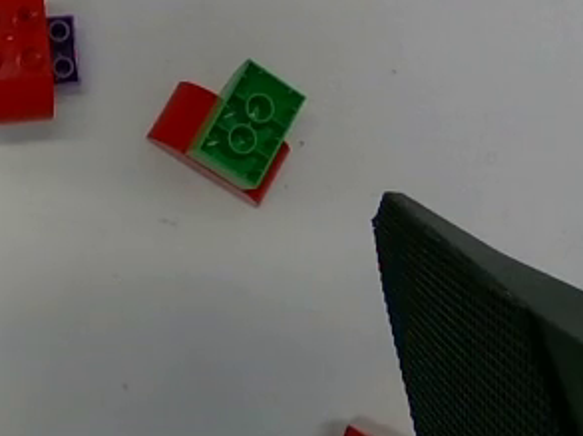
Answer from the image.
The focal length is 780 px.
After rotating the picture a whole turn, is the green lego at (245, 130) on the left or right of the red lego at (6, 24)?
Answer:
Right.
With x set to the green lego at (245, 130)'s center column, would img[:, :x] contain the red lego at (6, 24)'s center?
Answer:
Yes.
